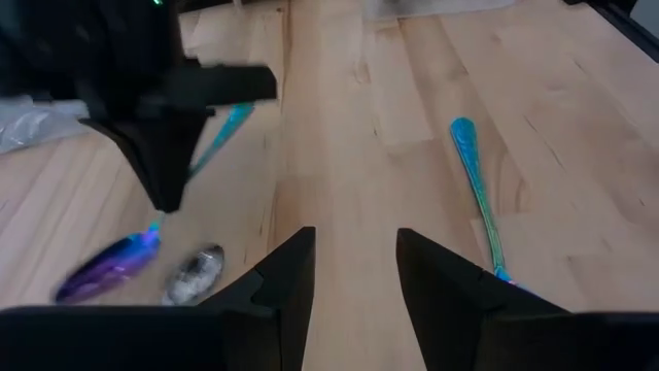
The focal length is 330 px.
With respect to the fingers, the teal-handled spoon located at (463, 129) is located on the right.
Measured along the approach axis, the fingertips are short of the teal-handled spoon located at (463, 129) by 17.9cm.
